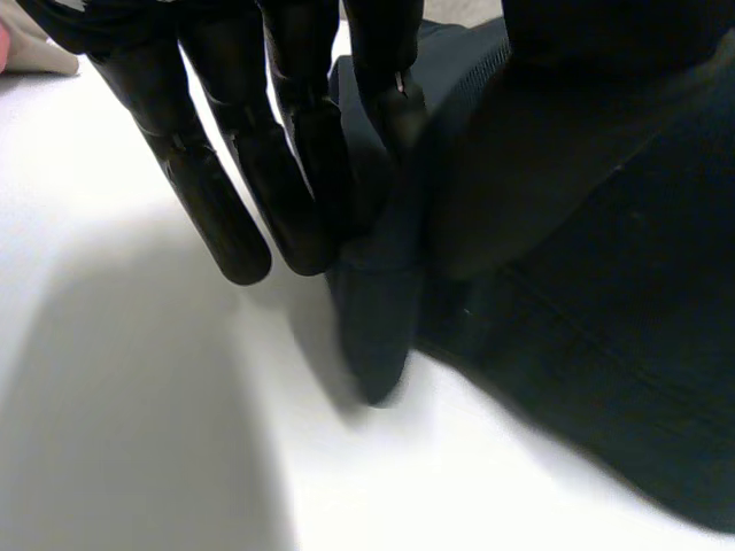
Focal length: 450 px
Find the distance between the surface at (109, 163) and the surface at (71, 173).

approx. 0.7 in

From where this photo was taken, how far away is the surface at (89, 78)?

approx. 11.2 in

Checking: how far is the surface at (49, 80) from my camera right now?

approx. 10.6 in

